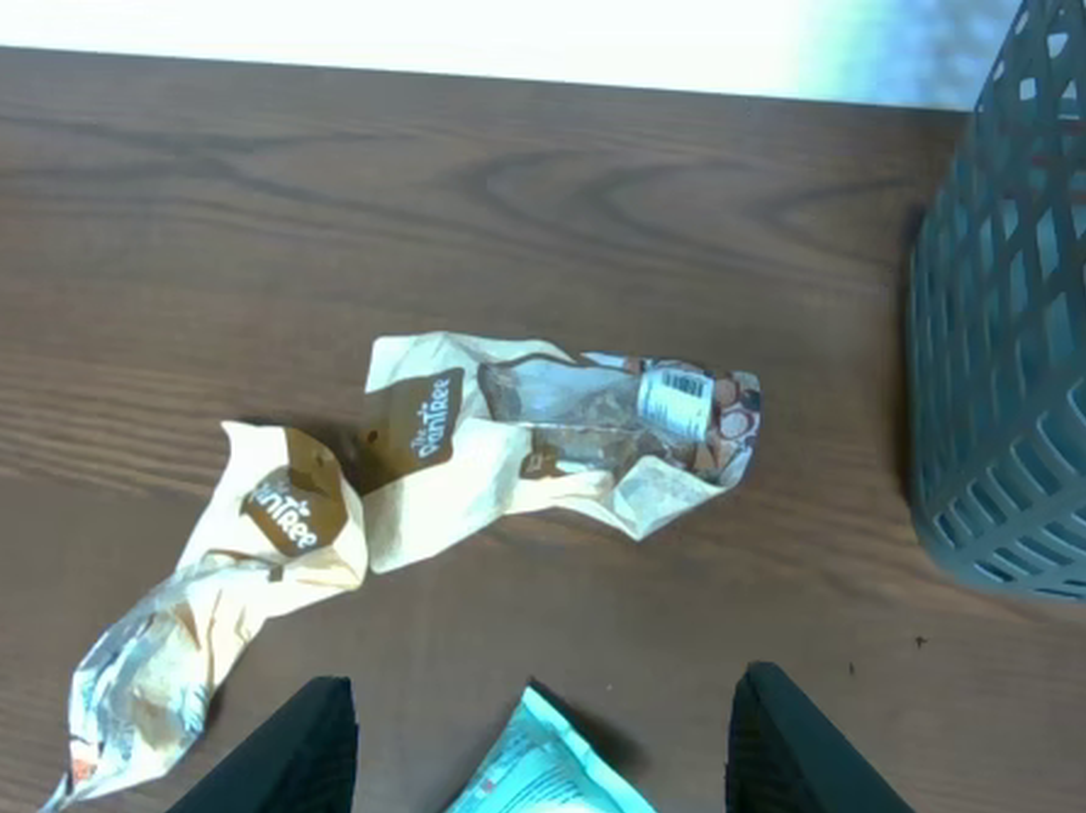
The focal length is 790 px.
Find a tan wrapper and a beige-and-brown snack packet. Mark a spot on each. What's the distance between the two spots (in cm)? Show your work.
Tan wrapper: pixel (273, 558), depth ≈ 38.5 cm
Beige-and-brown snack packet: pixel (517, 427), depth ≈ 40.4 cm
Difference across the image ≈ 13.5 cm
Depth difference = 40.4 - 38.5 = 1.9 cm
Total distance = sqrt(difference across the image^2 + depth difference^2) = sqrt(13.5^2 + 1.9^2) = 13.6 cm
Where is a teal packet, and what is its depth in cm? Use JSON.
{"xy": [549, 804], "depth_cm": 34.1}
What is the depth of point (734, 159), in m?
0.53
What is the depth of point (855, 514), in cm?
42.8
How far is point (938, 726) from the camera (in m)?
0.38
